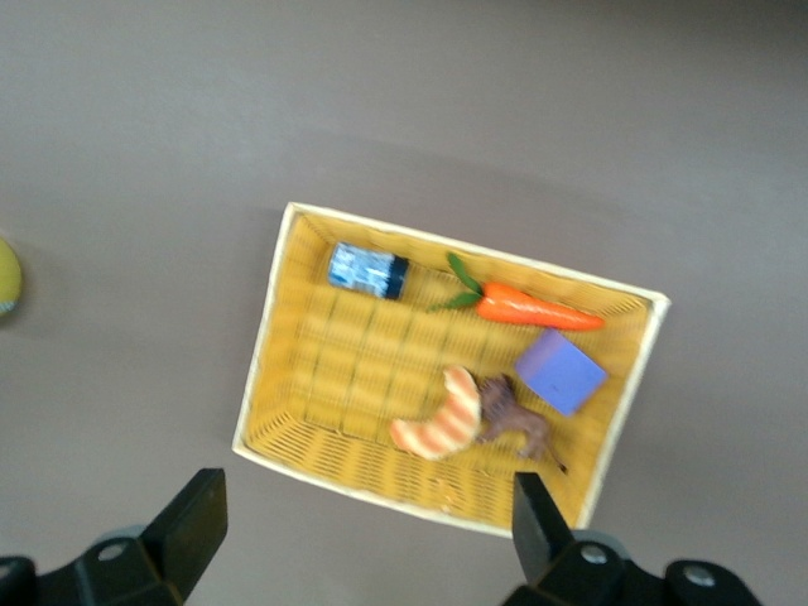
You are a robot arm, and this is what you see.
(1) how much left or right till im lined up with the yellow basket at (346, 362)
Solution: left: 5.6 centimeters
(2) Along the tool's pointing axis, how far past the tip is the yellow basket at (346, 362)?
Solution: roughly 40.1 centimeters
